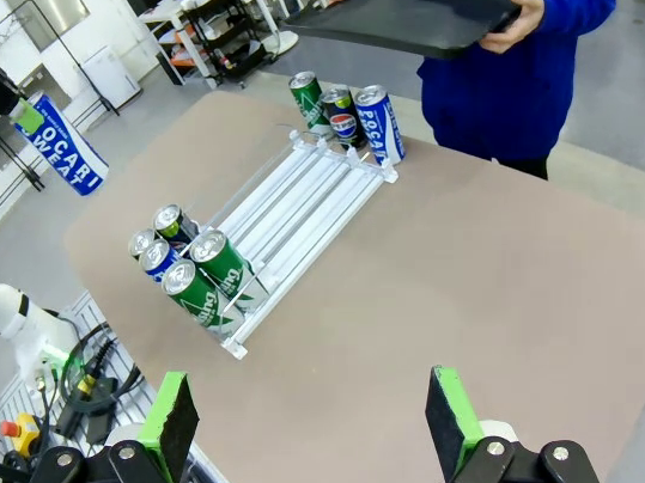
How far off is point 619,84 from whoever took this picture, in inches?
71.4

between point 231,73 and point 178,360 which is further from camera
point 231,73

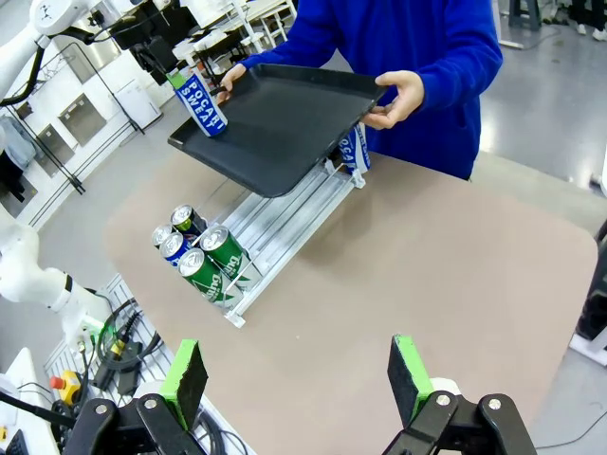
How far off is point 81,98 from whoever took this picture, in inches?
129.0

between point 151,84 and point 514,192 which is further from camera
point 151,84

